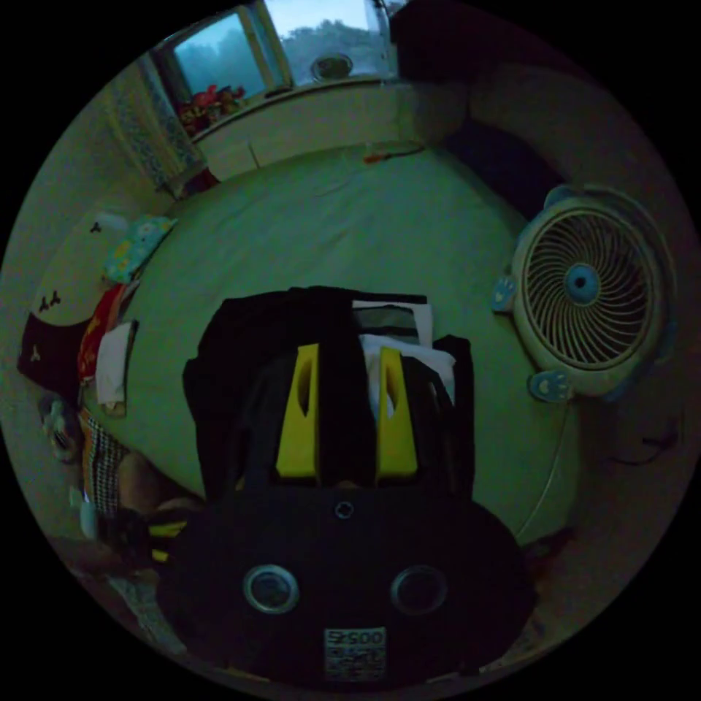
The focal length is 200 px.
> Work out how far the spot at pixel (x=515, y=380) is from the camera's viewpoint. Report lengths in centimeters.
Estimated at 37.4 centimeters.
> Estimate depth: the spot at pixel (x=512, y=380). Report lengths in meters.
0.374 meters from the camera.
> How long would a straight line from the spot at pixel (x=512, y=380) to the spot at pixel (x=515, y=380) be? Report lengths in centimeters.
Best guess: 0.9 centimeters.
